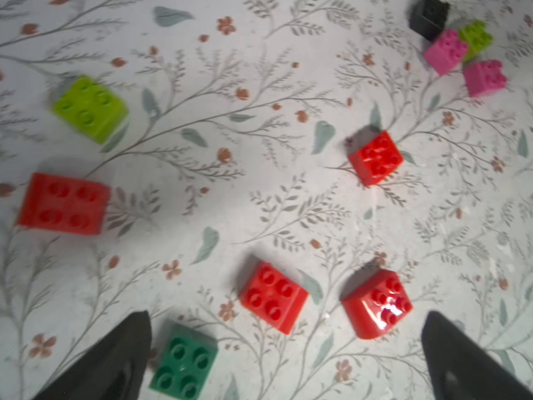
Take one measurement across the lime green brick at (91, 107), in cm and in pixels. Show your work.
Physical span: about 3.2 cm
Edges: (76, 128), (106, 88)
Span in the image = sqrt((106 - 76)^2 + (128 - 88)^2) = 50 px
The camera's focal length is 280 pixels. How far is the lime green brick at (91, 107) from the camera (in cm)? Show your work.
Distance = focal length * physical span / span in the image = 280 * 3.2 / 50 = 17.9 cm
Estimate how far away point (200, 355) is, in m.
0.18
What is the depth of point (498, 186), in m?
0.30
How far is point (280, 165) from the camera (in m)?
0.24
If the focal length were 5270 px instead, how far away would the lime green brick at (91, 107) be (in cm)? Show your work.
Distance = focal length * physical span / span in the image = 5270 * 3.2 / 50 = 337.3 cm
